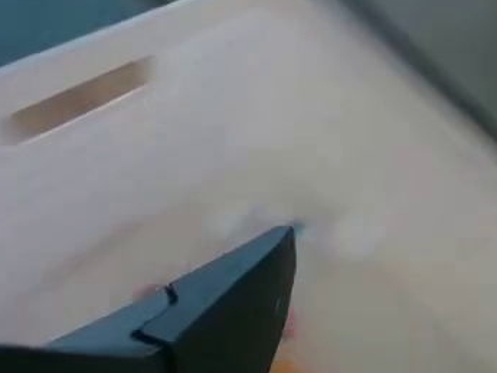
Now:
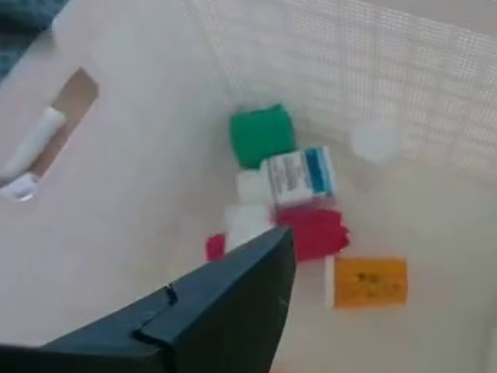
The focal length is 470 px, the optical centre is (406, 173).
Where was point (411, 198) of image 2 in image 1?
[371, 345]
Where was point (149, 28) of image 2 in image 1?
[168, 109]
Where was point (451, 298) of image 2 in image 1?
out of view
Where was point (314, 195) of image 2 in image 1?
hidden
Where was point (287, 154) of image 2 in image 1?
hidden
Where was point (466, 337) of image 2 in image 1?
out of view
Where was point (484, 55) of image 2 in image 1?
[496, 245]
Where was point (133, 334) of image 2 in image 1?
on the gripper
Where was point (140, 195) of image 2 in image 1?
[82, 265]
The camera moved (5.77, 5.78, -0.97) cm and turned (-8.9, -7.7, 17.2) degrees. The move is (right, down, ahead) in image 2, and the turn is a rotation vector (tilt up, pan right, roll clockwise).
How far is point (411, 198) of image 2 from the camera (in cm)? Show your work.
Match in image 1: (371, 345)
Lens distortion: small
Corrected for the turn = (371, 345) rotated by (8.9, 7.7, -17.2) degrees = (473, 261)
Parallax in y = 261 - 198 = 63 px
Pixels from centre = 261 - 173 = 88 px
Depth = (focal length * move down - pixels from centre * move ahead) / parallax = (470 * 5.78 - 88 * (-0.97)) / 63 = (2716.6 - (-85.36)) / 63 = 2801.96 / 63 = 44.5 cm
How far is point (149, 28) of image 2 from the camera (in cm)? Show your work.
Match in image 1: (168, 109)
Lens distortion: small
Corrected for the turn = (168, 109) rotated by (8.9, 7.7, -17.2) degrees = (220, 102)
Parallax in y = 102 - 28 = 74 px
Pixels from centre = 102 - 173 = -71 px
Depth = (focal length * move down - pixels from centre * move ahead) / parallax = (470 * 5.78 - (-71) * (-0.97)) / 74 = (2716.6 - 68.87) / 74 = 2647.73 / 74 = 35.8 cm
